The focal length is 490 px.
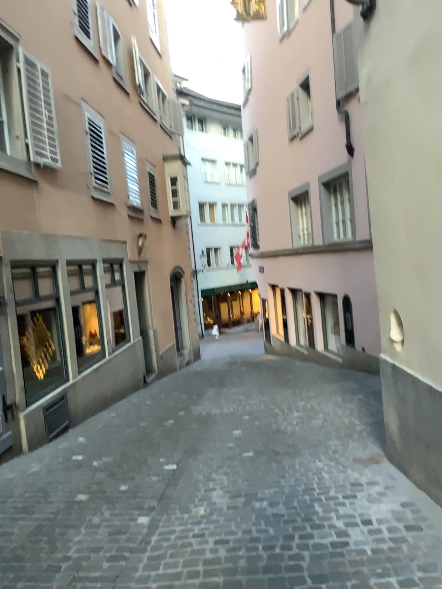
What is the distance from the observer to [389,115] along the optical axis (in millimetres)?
3236

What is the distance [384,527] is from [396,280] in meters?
1.63

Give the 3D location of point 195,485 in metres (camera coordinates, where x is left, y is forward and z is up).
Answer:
(0.20, 4.04, -1.64)

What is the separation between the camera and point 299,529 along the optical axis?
9.88 ft

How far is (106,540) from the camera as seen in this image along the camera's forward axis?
10.3 ft

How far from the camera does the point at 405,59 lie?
294cm

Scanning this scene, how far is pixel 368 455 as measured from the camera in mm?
4340

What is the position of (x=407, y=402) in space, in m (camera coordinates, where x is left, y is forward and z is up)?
(-1.34, 3.48, -0.82)

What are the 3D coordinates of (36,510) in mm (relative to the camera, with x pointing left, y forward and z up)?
(1389, 3686, -1690)

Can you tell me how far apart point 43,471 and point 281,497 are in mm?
2431

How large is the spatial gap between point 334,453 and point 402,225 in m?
2.30

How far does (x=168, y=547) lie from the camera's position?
2.95 metres

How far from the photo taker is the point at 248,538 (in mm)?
2959

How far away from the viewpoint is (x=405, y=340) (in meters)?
3.58

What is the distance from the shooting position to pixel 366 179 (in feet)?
12.9
